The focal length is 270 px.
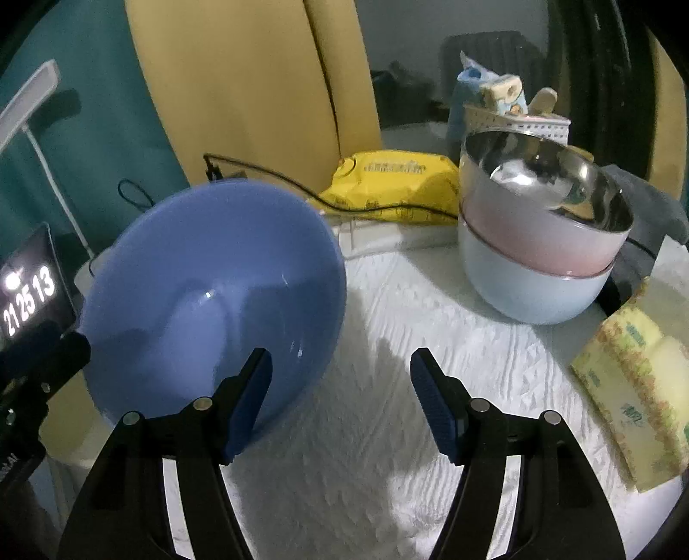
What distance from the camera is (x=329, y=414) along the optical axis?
0.474ft

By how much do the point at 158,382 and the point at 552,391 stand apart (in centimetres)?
24.8

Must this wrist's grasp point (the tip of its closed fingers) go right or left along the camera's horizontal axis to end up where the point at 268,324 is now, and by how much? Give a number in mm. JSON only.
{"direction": "left", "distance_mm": 51}

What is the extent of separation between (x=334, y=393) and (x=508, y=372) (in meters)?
0.110

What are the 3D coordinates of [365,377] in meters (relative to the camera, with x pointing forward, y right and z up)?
(0.159, 0.015, -0.060)

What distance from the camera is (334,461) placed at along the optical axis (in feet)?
0.401

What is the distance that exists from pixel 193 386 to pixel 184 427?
10.5 centimetres

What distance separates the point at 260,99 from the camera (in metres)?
0.205

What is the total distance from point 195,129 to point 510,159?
0.282 metres

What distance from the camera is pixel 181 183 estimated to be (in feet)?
0.930

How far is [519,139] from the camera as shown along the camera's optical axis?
0.431 feet

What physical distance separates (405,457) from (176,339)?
167mm

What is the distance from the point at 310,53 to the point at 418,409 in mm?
297

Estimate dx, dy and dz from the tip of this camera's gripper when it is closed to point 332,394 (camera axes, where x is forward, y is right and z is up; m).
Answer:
(0.025, -0.007, -0.034)

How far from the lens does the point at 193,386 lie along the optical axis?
0.146m

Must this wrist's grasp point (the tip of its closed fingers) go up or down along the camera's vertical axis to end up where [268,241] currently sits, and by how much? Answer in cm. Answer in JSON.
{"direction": "up", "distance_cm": 6.3}

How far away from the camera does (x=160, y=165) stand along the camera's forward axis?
0.257m

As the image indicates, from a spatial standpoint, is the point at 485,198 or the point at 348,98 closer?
the point at 485,198

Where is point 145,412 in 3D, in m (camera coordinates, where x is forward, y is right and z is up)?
(0.106, -0.110, -0.074)

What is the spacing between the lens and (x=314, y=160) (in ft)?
0.878

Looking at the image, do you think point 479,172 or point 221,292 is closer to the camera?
point 479,172

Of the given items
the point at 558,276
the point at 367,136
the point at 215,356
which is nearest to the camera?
the point at 558,276

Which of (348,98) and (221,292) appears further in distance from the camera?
(348,98)

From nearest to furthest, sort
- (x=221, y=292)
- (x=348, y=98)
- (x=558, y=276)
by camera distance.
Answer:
(x=558, y=276), (x=221, y=292), (x=348, y=98)

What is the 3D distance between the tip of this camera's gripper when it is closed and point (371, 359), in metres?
0.045

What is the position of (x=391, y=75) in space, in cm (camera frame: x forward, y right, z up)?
(39.0, 9.6, 39.6)

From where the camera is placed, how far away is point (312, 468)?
0.121m
